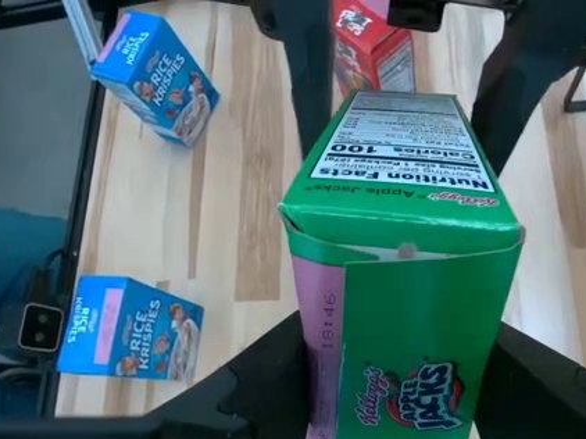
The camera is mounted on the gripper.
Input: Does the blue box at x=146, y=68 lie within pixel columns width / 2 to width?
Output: no
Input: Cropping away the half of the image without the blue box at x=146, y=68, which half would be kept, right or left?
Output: left
